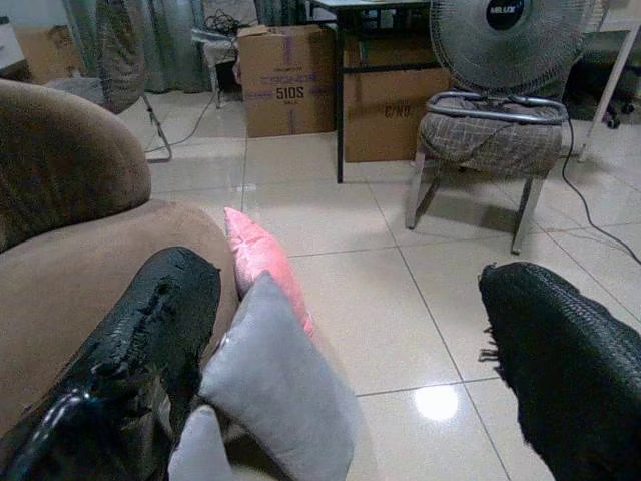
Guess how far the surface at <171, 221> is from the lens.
about 84.3 cm

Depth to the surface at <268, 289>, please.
about 74.5 cm

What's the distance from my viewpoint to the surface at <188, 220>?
about 85.9 cm

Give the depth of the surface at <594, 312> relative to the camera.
about 7.4 cm

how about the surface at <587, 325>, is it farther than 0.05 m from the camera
yes

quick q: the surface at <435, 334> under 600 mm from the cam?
no

